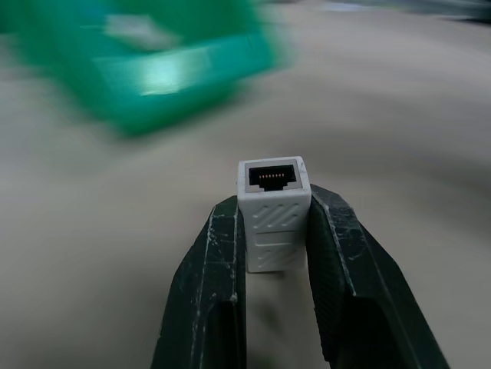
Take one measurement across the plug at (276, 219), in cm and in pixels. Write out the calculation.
Actual size: about 3.6 cm
Endpoints: (270, 158), (281, 270)
Size in pixels = sqrt((281 - 270)^2 + (270 - 158)^2) = 113 px
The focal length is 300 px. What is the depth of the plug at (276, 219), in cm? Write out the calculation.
Depth = focal length * actual size / size in pixels = 300 * 3.6 / 113 = 9.6 cm
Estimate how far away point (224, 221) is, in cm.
7.5
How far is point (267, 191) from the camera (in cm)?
8.3
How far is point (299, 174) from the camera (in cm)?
8.7
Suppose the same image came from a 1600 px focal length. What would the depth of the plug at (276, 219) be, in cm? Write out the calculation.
Depth = focal length * actual size / size in pixels = 1600 * 3.6 / 113 = 51.0 cm
